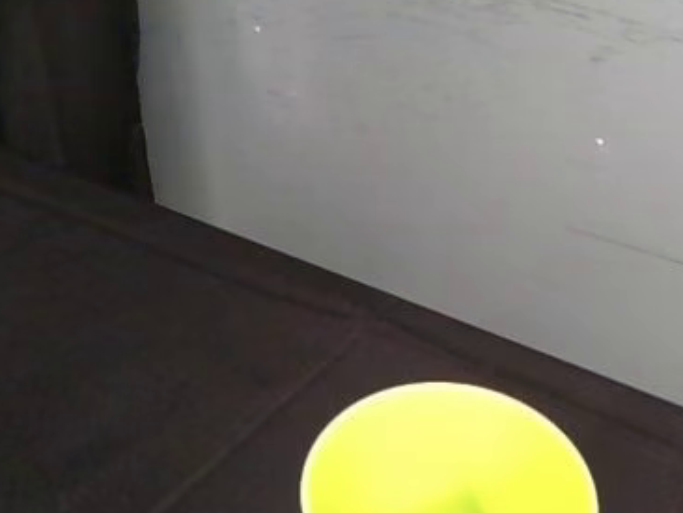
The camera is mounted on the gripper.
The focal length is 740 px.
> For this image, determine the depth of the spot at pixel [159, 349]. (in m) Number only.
0.458
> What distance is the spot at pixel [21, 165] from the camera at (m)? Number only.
0.691
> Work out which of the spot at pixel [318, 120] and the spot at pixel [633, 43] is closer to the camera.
spot at pixel [633, 43]
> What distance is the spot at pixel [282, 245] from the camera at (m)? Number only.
0.964
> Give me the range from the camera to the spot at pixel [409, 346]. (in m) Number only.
0.457
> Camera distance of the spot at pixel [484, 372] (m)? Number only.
0.435
